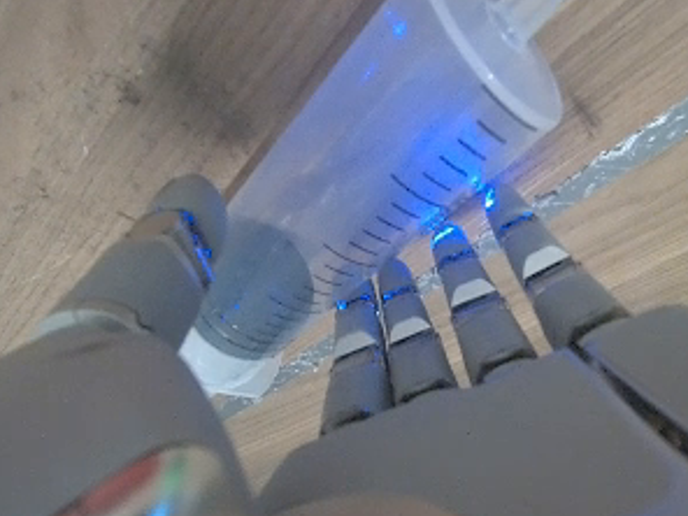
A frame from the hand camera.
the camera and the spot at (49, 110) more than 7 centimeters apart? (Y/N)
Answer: Y.
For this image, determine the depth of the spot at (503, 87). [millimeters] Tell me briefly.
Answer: The range from the camera to the spot at (503, 87) is 110 millimeters.
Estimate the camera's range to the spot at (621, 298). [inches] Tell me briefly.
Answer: In camera coordinates, the spot at (621, 298) has a depth of 11.5 inches.
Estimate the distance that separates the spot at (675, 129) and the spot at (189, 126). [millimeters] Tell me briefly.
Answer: The estimated distance from the spot at (189, 126) to the spot at (675, 129) is 174 millimeters.
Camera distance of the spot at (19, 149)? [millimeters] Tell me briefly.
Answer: Along the camera's viewing axis, the spot at (19, 149) is 179 millimeters out.
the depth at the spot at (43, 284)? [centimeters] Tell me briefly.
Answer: The camera sees the spot at (43, 284) at a depth of 23.9 centimeters.
